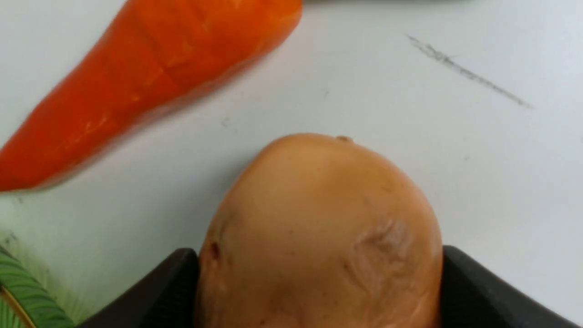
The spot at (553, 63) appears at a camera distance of 121 millimeters.
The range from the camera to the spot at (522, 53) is 123 millimeters.
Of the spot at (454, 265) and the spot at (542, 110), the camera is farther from the spot at (542, 110).
